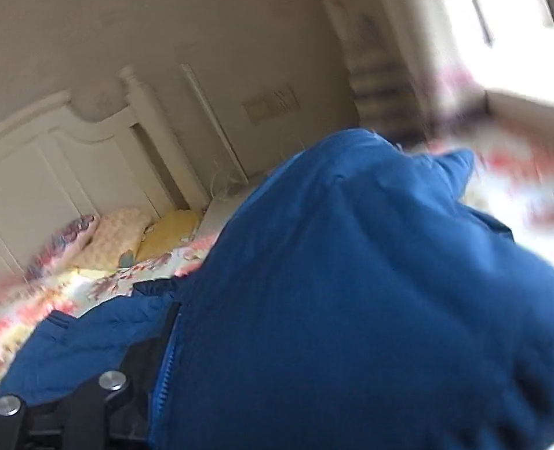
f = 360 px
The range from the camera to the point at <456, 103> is 49 cm.
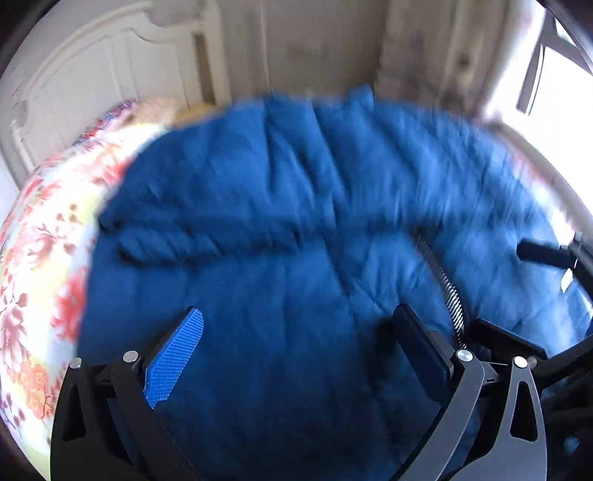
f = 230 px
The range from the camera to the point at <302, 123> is 19 cm.
